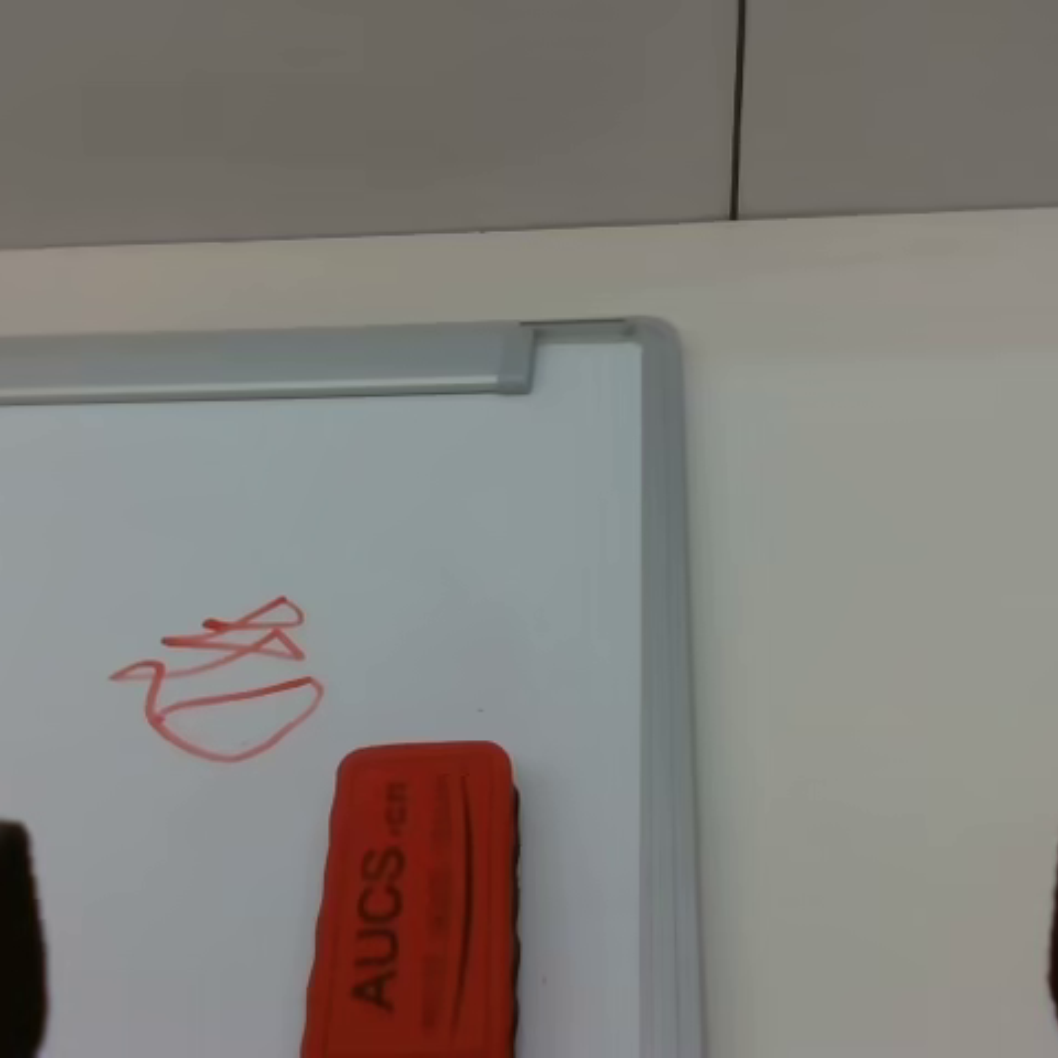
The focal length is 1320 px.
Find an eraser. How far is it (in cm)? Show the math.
Position in the image: (406, 904)
Edges: (322, 899), (516, 899)
Apparent span = 516 - 322 = 194 px
Real span ≈ 5.7 cm
Distance from the camera = focal length · real span / apparent span = 1320 · 5.7 / 194 = 38.8 cm
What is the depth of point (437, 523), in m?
0.532
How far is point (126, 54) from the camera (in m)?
0.632
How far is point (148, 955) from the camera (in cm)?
41.1
